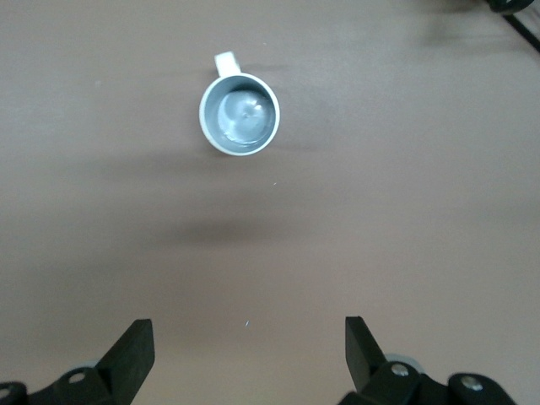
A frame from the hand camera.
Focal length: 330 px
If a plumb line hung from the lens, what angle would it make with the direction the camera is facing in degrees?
15

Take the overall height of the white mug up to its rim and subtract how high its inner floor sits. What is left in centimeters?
9

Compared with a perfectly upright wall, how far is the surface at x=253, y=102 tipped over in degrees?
90

